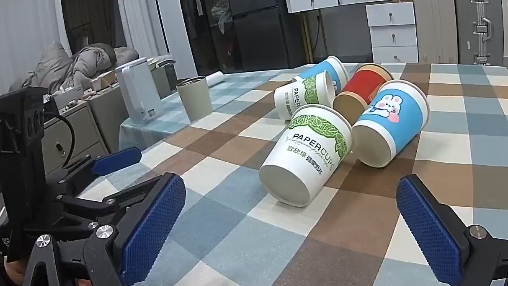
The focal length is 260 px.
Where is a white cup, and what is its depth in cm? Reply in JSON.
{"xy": [310, 149], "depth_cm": 21.8}
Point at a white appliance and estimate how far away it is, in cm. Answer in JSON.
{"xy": [133, 76], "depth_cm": 78.2}
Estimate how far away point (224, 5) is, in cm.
239.7
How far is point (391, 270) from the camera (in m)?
0.14
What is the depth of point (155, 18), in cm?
292.4
